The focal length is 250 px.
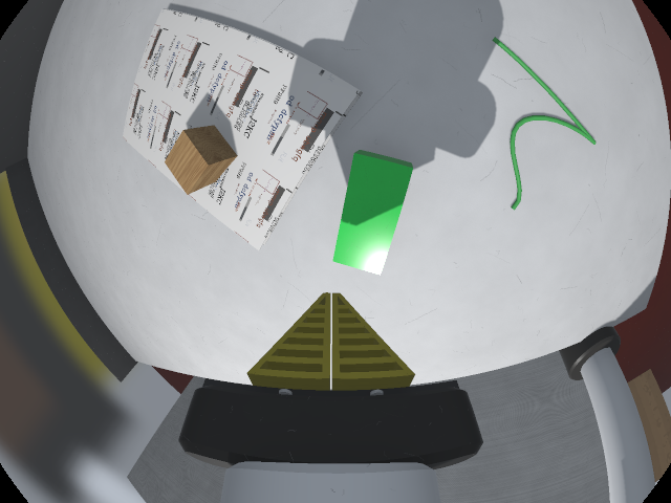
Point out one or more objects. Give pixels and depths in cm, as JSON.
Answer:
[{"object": "block", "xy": [371, 210], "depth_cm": 15.9}, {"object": "book", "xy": [246, 109], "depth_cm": 15.3}, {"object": "cube", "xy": [199, 157], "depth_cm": 14.2}]

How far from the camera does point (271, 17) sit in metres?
0.121

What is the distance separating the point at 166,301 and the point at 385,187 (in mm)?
387

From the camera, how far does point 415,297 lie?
21.0 cm

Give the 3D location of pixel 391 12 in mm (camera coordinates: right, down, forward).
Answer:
(37, -158, 105)

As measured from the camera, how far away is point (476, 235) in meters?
0.168

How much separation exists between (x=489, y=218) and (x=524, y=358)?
197 mm

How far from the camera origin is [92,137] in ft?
0.713

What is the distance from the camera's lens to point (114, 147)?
0.704ft

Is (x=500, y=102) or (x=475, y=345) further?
(x=475, y=345)

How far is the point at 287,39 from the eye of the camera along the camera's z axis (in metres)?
0.130

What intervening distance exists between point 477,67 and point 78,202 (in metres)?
0.667

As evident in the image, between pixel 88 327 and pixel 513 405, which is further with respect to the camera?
pixel 88 327

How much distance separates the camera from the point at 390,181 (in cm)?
14.7

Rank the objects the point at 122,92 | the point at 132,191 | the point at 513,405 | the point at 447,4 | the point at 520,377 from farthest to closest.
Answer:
1. the point at 520,377
2. the point at 513,405
3. the point at 132,191
4. the point at 122,92
5. the point at 447,4

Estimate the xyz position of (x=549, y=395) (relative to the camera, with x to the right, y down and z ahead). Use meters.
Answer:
(0.455, 0.306, 0.317)

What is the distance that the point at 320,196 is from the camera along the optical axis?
0.613ft

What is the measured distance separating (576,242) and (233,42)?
0.321m
